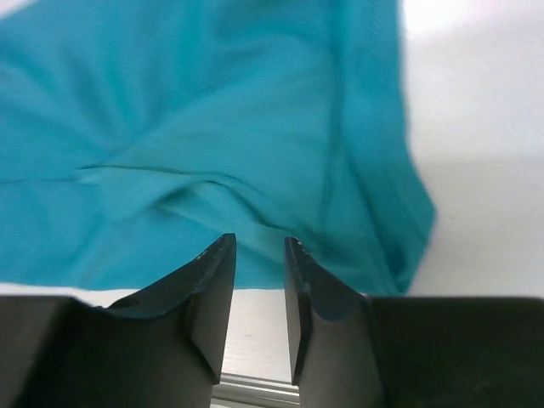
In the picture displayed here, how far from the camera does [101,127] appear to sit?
0.221 metres

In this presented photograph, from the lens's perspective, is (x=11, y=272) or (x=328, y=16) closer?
(x=328, y=16)

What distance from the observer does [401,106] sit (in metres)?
0.169

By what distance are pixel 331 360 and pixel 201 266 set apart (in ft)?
0.198

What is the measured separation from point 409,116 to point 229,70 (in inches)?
3.91

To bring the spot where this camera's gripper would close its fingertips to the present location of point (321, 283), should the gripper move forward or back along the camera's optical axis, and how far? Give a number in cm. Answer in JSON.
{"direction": "back", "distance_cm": 5.6}

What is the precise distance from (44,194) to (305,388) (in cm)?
26.0

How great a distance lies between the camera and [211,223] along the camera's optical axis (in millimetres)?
222

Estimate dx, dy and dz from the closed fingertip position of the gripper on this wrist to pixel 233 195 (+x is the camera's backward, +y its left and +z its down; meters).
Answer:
(-0.059, 0.018, -0.025)

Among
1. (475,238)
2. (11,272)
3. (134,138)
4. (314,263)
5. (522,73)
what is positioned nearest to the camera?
(314,263)

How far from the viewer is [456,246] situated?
0.184m

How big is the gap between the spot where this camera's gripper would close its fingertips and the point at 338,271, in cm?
7.6

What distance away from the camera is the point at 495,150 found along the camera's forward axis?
0.537ft

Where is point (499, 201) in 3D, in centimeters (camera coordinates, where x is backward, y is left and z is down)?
(-17.0, -11.7, -0.4)

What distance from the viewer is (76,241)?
10.33 inches

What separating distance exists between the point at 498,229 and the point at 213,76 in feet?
0.576

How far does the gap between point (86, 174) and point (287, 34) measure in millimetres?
165

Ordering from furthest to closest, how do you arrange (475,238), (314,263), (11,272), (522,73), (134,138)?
(11,272)
(134,138)
(475,238)
(522,73)
(314,263)

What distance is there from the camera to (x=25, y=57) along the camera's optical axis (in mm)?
219

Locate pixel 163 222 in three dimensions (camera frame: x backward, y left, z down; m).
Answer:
(-0.235, 0.077, 0.009)

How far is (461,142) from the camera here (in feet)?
0.547

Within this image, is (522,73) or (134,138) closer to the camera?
(522,73)

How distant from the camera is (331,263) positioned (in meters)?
0.206

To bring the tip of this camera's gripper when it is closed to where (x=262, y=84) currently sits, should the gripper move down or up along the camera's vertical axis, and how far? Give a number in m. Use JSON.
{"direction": "up", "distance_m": 0.084}

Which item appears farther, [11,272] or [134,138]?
[11,272]

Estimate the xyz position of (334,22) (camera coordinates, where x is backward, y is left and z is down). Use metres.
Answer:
(-0.164, -0.031, -0.092)

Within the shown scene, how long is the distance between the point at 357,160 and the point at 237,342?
0.538ft
